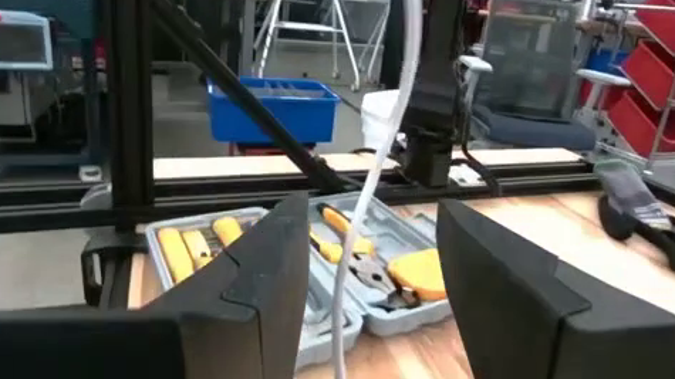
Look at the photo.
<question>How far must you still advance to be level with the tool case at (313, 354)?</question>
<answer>13.9 cm</answer>
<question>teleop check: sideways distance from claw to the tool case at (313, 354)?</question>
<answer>left 2.4 cm</answer>
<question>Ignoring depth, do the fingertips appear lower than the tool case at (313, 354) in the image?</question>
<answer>no</answer>
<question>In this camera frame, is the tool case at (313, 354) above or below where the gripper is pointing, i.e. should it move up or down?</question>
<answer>down</answer>
